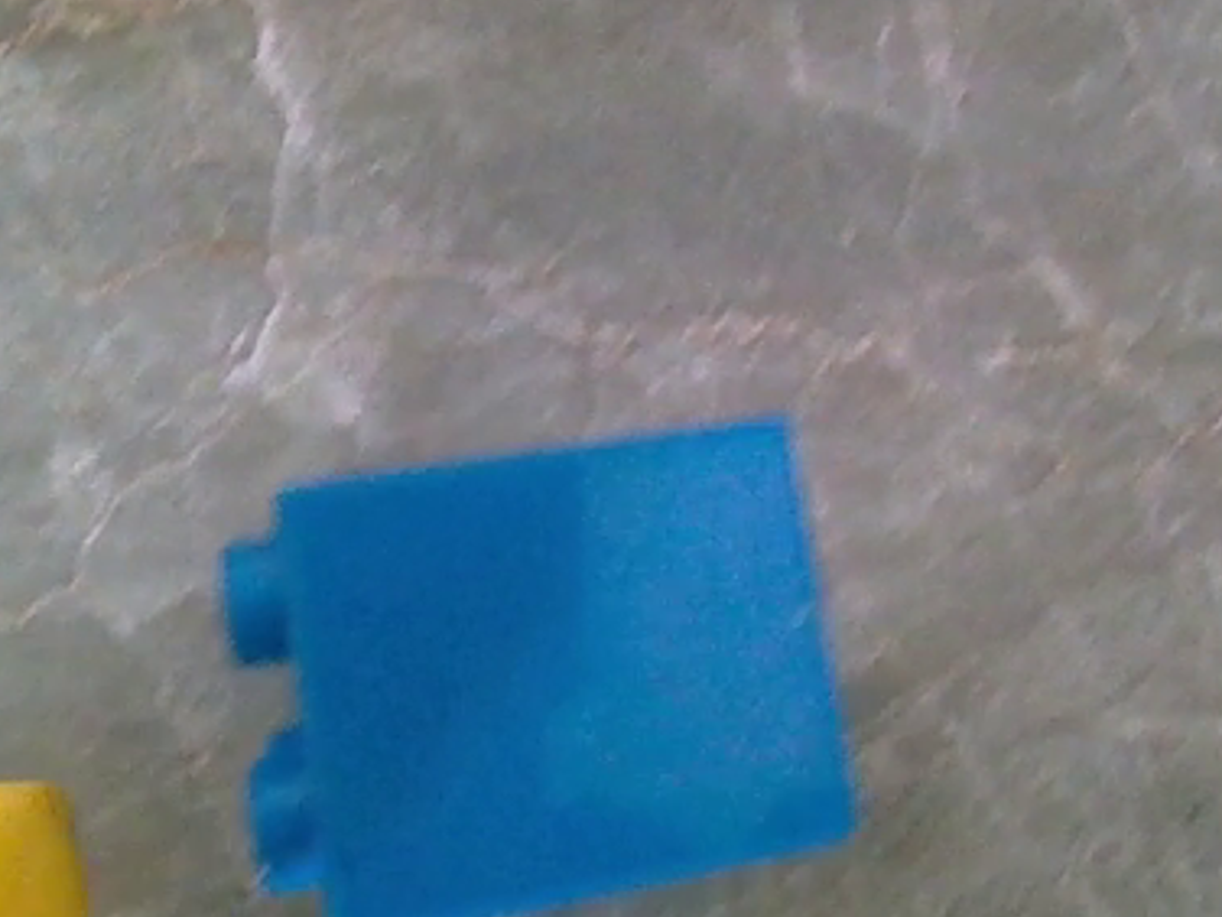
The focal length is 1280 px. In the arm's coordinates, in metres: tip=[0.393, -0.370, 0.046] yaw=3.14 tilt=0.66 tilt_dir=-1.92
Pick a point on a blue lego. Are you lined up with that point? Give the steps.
Blue lego: at (550, 677)
Where the gripper would land if lowered vertically: (646, 847)
Error right in the image ≈ -0.008 m
Error up in the image ≈ 0.012 m
Image right, in the arm's axes = (cos(yaw), sin(yaw)) = (cos(3.14), sin(3.14)) = (-1.000, 0.002)
Image up, in the arm's axes = (-sin(yaw), cos(yaw)) = (-0.002, -1.000)
Move = error right · image right + error up · image up = -0.008 · (-1.000, 0.002) + 0.012 · (-0.002, -1.000) = (0.008, -0.012) m
Goal = tip + move = (0.393, -0.370) + (0.008, -0.012) = (0.401, -0.382) m
Length of the move = √(0.008² + (-0.012)²) = 0.014 m
Lined up (within 0.02 m)? 0.014 < 0.02, so yes
